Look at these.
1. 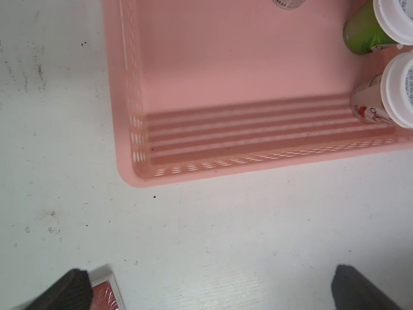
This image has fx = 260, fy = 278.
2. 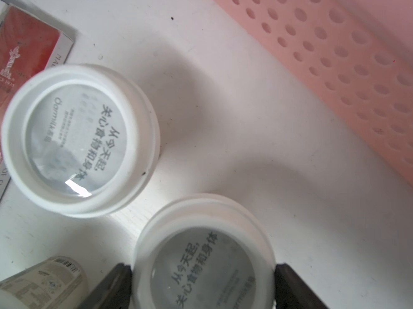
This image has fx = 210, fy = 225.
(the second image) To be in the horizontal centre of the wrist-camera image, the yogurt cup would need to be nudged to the right.
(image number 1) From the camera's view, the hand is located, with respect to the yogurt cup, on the left.
